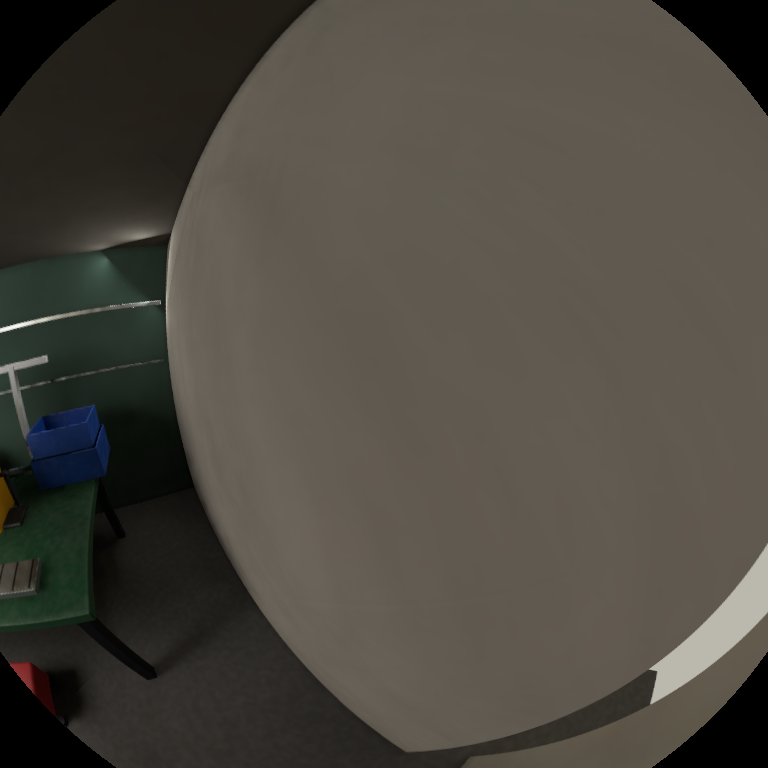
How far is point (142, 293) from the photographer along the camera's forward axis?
66.79 inches

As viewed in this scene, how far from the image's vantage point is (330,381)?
0.214 m

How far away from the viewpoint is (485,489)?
0.442 ft

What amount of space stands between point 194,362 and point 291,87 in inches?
29.85

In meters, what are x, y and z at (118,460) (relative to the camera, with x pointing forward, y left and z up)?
(1.725, 2.468, -0.711)

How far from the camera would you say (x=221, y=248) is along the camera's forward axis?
0.399 meters

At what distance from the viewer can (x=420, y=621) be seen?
19.1cm

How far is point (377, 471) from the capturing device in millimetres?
193

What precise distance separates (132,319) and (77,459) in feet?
4.085

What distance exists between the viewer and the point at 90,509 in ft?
2.879

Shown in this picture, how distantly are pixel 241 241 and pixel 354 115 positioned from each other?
247 millimetres

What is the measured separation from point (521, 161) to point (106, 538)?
3.130 m

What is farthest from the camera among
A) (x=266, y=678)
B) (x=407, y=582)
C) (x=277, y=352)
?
(x=266, y=678)

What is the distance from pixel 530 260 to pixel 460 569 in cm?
18.2

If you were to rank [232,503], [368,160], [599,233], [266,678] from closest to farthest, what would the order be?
[599,233]
[368,160]
[232,503]
[266,678]

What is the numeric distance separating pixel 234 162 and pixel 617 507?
25.36 inches

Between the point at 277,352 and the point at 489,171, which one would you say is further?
the point at 277,352

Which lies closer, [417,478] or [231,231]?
[417,478]

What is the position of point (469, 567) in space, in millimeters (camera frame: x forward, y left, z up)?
(148, -54, -117)

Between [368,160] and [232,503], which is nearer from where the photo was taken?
[368,160]

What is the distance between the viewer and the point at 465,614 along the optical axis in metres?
0.154

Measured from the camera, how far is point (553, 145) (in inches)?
3.02

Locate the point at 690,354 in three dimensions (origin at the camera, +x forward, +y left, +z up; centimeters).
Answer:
(6.0, -11.5, 1.1)
